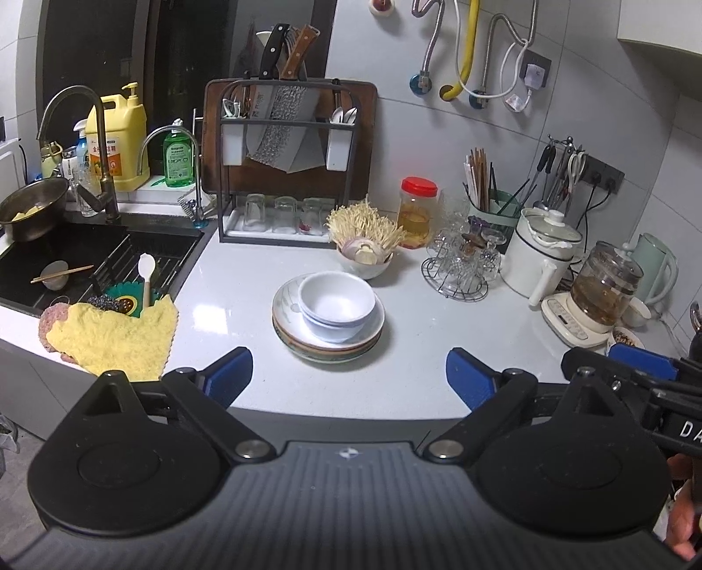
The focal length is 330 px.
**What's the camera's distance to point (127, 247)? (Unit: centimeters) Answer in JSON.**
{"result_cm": 73.7}

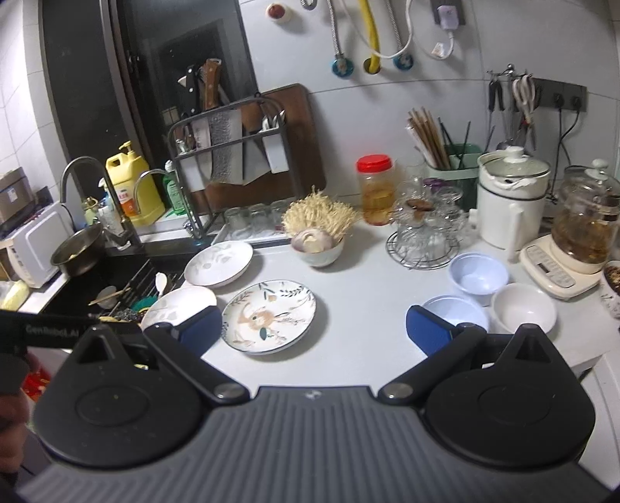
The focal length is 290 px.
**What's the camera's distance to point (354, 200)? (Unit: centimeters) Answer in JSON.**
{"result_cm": 84.2}

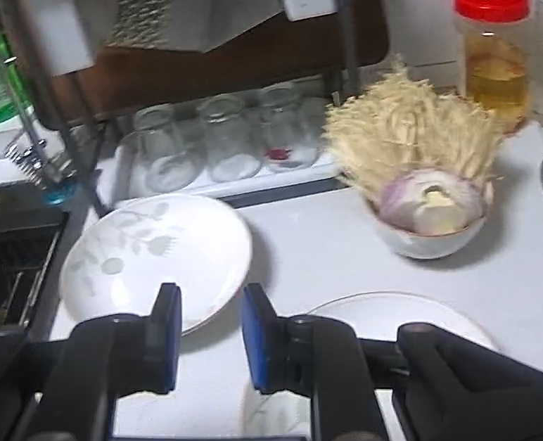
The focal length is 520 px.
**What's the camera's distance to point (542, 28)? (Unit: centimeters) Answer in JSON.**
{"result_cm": 51.9}

